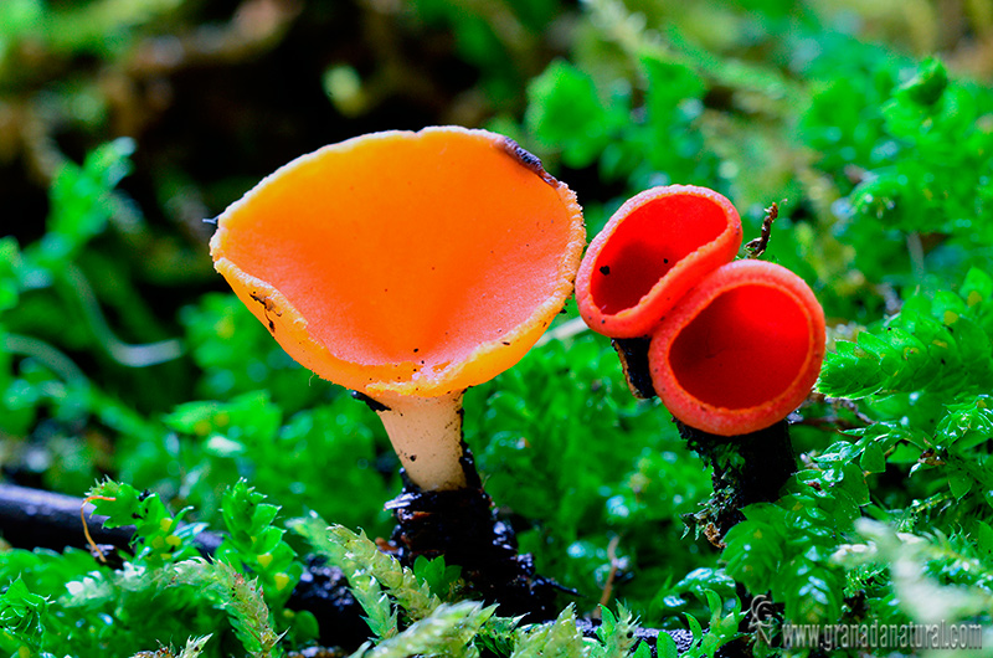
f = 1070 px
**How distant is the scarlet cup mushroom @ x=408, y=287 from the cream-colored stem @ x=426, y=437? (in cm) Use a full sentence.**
The distance of the cream-colored stem @ x=426, y=437 from the scarlet cup mushroom @ x=408, y=287 is about 1.3 cm.

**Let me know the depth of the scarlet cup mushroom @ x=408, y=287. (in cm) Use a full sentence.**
The distance between the lens and the scarlet cup mushroom @ x=408, y=287 is 9.3 cm.

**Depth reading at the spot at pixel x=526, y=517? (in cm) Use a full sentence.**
The z-distance from the camera to the spot at pixel x=526, y=517 is 10.8 cm.

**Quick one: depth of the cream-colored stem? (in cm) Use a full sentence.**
The cream-colored stem lies at roughly 9.2 cm from the camera.

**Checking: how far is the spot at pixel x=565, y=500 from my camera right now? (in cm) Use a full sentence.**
The spot at pixel x=565, y=500 is at a depth of 10.7 cm.

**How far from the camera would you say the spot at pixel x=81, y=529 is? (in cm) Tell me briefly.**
The spot at pixel x=81, y=529 sits 10.5 cm from the camera.

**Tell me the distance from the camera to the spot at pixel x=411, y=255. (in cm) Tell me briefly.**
The spot at pixel x=411, y=255 sits 9.3 cm from the camera.

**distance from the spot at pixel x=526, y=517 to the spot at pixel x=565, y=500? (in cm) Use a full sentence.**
From the spot at pixel x=526, y=517 to the spot at pixel x=565, y=500 it is 0.4 cm.

